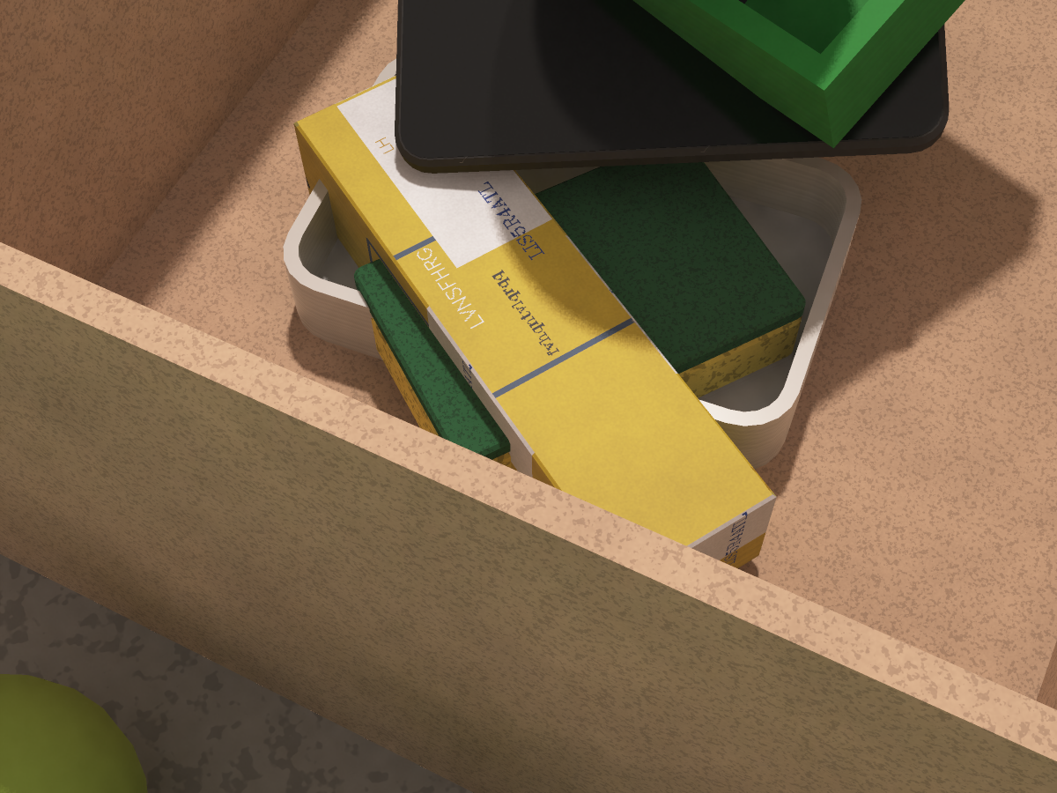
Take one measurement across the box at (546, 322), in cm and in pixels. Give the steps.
True span: about 4.6 cm
Edges: (470, 384), (602, 278)
Apparent span = sqrt((602 - 470)^2 + (384 - 278)^2) = 169 px
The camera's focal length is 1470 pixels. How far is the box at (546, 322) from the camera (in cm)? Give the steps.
Depth = focal length * true span / apparent span = 1470 * 4.6 / 169 = 40.0 cm
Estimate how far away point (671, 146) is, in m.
0.392
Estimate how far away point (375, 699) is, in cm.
33.4
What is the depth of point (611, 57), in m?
0.399
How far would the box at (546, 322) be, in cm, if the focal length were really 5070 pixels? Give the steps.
Depth = focal length * true span / apparent span = 5070 * 4.6 / 169 = 138.0 cm
